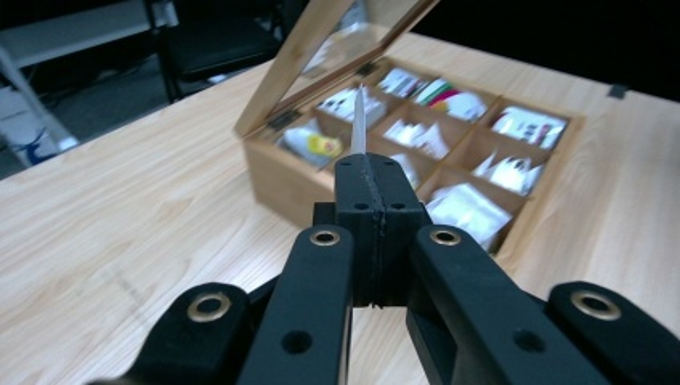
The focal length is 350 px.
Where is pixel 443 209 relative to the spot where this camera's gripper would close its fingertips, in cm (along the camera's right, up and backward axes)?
(6.8, -1.6, -13.7)

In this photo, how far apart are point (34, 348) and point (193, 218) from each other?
5.62 inches

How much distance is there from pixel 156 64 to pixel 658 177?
239.7 cm

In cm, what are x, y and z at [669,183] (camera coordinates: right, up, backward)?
(35.6, 1.0, -37.4)

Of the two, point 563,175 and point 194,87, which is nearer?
point 563,175

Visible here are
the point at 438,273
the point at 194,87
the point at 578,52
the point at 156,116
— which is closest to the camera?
the point at 438,273

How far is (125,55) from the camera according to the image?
2.081 metres

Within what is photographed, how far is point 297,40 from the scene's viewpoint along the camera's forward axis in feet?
0.670

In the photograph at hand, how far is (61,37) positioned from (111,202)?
6.132 ft

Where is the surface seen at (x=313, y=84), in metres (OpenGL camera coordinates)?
(-0.026, 0.104, -0.334)

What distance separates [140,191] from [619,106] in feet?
2.078

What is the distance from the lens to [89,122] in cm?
164.7

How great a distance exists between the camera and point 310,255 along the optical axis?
0.073 metres

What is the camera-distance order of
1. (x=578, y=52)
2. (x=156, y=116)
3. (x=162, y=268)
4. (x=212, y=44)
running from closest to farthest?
(x=162, y=268) < (x=156, y=116) < (x=578, y=52) < (x=212, y=44)

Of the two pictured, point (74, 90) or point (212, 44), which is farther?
point (74, 90)

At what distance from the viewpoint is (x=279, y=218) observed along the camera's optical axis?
33.0 centimetres

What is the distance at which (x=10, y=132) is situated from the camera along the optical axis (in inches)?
51.03

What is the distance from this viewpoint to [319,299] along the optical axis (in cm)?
6.0

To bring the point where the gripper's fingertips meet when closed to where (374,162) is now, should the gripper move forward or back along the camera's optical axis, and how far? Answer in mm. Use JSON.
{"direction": "forward", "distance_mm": 24}

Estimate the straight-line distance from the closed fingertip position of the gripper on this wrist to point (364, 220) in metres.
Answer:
0.024

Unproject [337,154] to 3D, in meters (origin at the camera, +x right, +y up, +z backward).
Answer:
(-0.002, 0.033, -0.307)

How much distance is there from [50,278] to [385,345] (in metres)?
0.275

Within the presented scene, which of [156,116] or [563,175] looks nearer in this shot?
[563,175]

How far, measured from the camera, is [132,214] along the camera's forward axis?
1.099ft

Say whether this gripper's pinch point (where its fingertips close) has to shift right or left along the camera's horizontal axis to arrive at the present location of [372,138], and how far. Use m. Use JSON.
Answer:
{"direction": "right", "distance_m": 0.024}

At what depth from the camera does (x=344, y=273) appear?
0.067m

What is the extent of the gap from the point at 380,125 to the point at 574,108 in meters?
0.342
